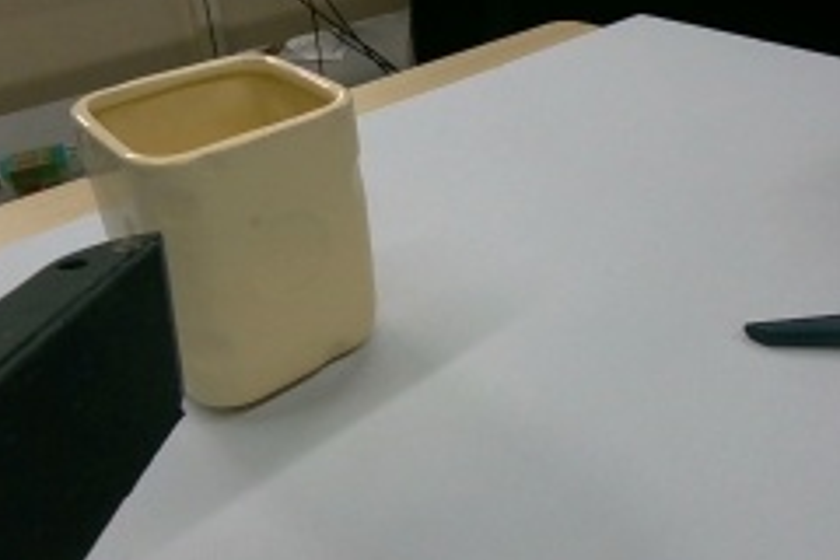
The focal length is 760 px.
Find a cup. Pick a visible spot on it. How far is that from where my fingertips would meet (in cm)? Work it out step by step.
Where the fingertips would meet: at (547, 256), depth ≈ 11.4 cm
Cup: at (253, 267), depth ≈ 25.2 cm
Ahead = object depth - fingertip depth = 25.2 - 11.4 = 13.8 cm
Right of the fingertips ≈ -8.6 cm
Down from the fingertips ≈ 1.3 cm
Total distance = √(ahead² + right² + down²) = √(13.8² + (-8.6)² + 1.3²) = 16.3 cm
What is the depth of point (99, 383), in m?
0.075
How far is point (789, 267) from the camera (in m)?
0.360
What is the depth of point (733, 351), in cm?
30.9
